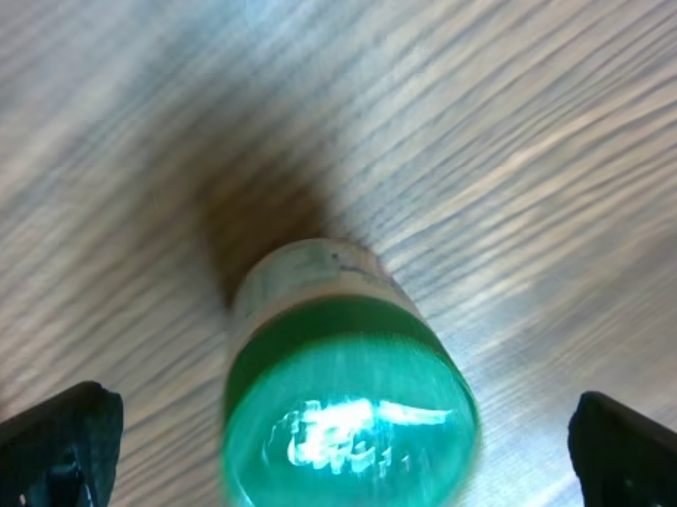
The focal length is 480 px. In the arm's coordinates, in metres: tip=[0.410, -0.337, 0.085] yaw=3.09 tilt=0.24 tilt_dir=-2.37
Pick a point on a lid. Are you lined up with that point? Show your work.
Lid: pixel (348, 383)
Going straight down, the gripper lands at: (327, 377)
Offset right in the image ≈ 0.005 m
Offset up in the image ≈ -0.002 m
Image right, in the arm's axes = (cos(yaw), sin(yaw)) = (cos(3.09), sin(3.09)) = (-0.999, 0.052)
Image up, in the arm's axes = (-sin(yaw), cos(yaw)) = (-0.052, -0.999)
Move = offset right × image right + offset up × image up = 0.005 × (-0.999, 0.052) + (-0.002) × (-0.052, -0.999) = (-0.005, 0.002) m
New position = tip + move = (0.410, -0.337) + (-0.005, 0.002) = (0.405, -0.335) m
Distance to move = √((-0.005)² + 0.002²) = 0.005 m
Lined up (within 0.02 m)? 0.005 < 0.02, so yes
